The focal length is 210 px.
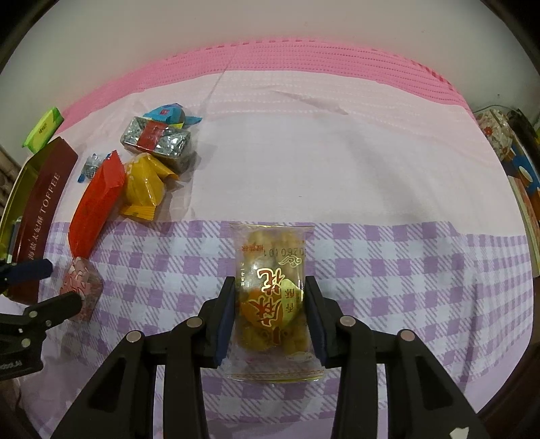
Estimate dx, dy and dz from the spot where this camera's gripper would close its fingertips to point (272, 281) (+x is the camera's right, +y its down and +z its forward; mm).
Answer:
(1, -11, -29)

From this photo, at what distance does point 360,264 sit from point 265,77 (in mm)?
239

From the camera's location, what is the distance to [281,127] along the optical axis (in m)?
0.169

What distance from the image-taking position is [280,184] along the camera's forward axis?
0.145 metres

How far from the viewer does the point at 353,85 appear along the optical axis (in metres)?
0.201

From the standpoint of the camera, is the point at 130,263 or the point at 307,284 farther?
the point at 130,263

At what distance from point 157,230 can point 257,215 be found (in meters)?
0.073

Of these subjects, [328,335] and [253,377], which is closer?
[328,335]

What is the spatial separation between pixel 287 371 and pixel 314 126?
0.615 feet

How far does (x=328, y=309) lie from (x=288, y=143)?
13.1cm

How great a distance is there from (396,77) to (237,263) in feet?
1.146

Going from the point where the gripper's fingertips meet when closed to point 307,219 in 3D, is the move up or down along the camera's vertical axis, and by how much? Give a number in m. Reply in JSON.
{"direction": "up", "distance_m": 0.043}

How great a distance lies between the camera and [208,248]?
129 mm

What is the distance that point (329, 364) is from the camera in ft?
0.207

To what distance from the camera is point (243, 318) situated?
0.325ft

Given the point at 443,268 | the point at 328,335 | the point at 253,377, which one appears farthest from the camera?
the point at 443,268

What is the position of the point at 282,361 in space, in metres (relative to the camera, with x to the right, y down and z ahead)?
(0.007, 0.069, 0.091)

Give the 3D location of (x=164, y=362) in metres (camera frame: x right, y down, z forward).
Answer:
(-0.041, 0.052, 0.061)

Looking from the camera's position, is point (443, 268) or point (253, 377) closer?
point (253, 377)

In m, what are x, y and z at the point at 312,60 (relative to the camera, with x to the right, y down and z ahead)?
(0.063, -0.246, 0.226)

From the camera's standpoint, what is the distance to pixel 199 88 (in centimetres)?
21.0

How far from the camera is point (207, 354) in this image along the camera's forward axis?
2.46 inches

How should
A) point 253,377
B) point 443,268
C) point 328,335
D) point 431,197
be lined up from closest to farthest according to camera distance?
point 328,335 < point 253,377 < point 443,268 < point 431,197

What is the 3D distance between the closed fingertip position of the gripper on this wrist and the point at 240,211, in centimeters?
5.3

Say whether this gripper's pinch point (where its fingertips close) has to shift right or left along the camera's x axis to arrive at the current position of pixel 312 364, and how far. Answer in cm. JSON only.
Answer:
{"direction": "right", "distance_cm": 2.2}

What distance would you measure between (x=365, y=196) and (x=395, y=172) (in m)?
0.043

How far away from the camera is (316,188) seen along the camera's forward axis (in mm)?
142
